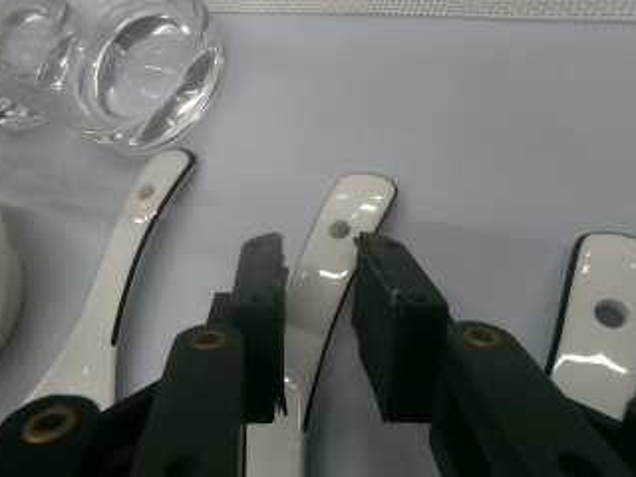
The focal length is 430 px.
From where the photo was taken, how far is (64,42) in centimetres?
16.3

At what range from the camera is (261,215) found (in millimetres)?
135

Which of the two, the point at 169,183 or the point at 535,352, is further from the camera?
the point at 169,183

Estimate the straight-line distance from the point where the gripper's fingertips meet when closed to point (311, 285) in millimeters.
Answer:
12

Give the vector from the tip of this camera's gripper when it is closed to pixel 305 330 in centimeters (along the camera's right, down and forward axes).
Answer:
(-0.2, 1.8, 0.5)

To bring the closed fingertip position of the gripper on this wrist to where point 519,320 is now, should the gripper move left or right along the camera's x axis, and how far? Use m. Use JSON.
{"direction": "right", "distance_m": 0.049}

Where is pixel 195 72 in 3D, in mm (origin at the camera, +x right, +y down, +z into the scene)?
(-44, -59, 151)

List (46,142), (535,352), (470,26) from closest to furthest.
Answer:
(535,352)
(470,26)
(46,142)

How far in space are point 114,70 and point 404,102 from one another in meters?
0.114

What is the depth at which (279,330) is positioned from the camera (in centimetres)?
7.6

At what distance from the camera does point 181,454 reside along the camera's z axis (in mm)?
47

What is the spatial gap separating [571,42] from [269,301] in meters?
0.106

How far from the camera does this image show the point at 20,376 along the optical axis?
0.497 ft

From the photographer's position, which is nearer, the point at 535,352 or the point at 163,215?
the point at 535,352

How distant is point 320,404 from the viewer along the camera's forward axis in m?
0.116

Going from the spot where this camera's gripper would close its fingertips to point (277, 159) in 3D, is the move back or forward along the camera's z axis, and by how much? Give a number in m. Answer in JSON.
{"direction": "forward", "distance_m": 0.025}

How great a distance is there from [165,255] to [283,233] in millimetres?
43

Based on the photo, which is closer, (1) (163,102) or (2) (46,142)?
(1) (163,102)

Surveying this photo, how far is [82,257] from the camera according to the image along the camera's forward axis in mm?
155

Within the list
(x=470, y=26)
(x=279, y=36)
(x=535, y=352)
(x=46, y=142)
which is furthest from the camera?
(x=46, y=142)

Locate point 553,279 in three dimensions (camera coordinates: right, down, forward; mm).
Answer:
(55, 10, 107)

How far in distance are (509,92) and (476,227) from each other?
1.51 inches

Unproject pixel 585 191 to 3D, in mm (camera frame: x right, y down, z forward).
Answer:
(64, -11, 109)

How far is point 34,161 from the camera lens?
176 mm

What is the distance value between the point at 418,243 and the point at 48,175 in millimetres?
152

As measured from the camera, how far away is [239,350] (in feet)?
0.215

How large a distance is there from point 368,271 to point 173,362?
0.136 ft
